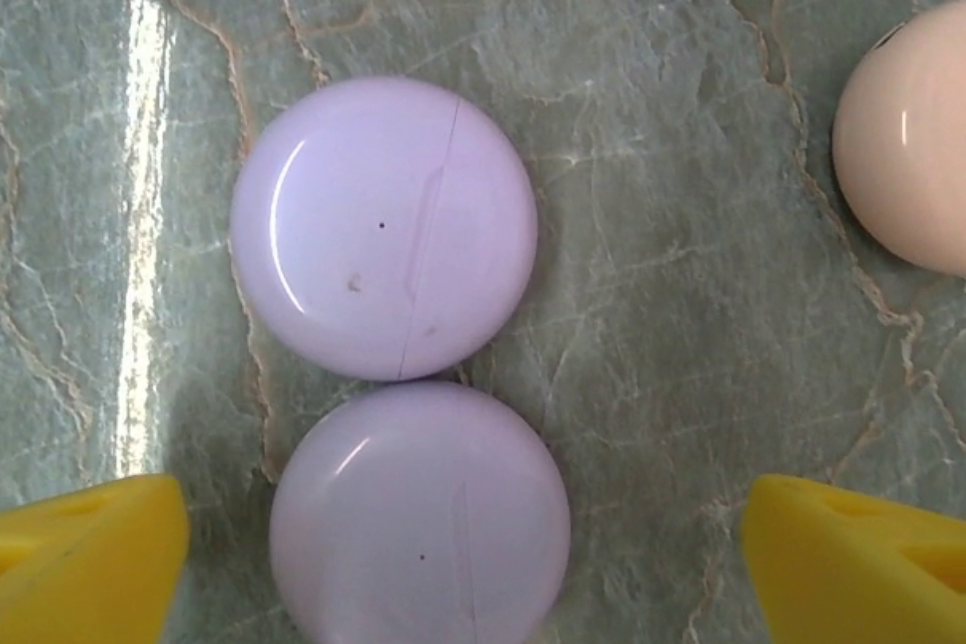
### Estimate how far the pink case at (909, 133) sits to the left or right of the gripper tips. Roughly is fine.
3 inches to the right

